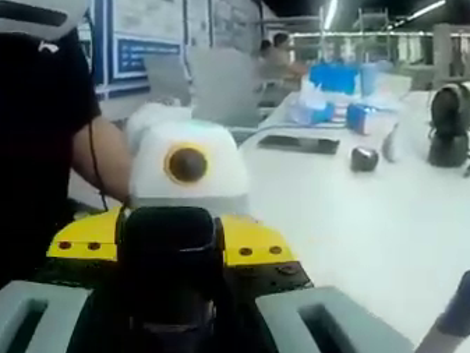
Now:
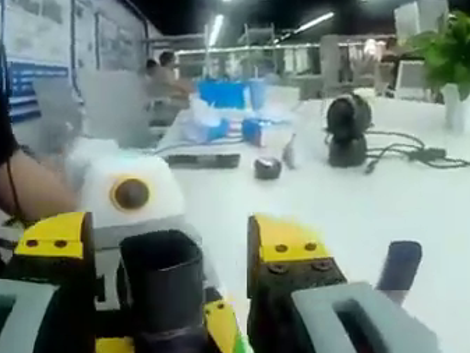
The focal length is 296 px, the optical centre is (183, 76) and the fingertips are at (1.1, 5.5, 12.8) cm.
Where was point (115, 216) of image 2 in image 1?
[168, 188]
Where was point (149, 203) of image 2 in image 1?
[207, 175]
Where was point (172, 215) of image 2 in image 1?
[234, 193]
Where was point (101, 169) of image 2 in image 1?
[159, 134]
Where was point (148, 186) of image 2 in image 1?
[206, 157]
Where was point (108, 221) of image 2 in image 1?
[161, 191]
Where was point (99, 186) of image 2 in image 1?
[155, 152]
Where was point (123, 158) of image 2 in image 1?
[187, 125]
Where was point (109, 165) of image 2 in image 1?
[169, 131]
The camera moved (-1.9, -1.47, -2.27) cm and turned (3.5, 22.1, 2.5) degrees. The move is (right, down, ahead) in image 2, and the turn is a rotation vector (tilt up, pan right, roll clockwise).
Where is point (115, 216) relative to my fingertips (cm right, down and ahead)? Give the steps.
In image 1: (168, 188)
Lens distortion: too large to triangulate
Depth by eye: about 17.4 cm
Right of the camera: about -4.5 cm
Down from the camera: about 9.2 cm
Offset = (right, down, depth) - fingertips = (-4.5, 9.2, 17.4) - (1.1, 5.5, 12.8) = (-5.6, 3.7, 4.6) cm
Between the fingers? no
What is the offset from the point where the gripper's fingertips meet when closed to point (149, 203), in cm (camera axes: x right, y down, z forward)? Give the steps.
In image 1: (207, 175)
Lens distortion: too large to triangulate
Depth by eye: about 18.5 cm
Right of the camera: about -2.2 cm
Down from the camera: about 8.5 cm
Offset = (right, down, depth) - fingertips = (-2.2, 8.5, 18.5) - (1.1, 5.5, 12.8) = (-3.3, 3.0, 5.7) cm
Between the fingers? no
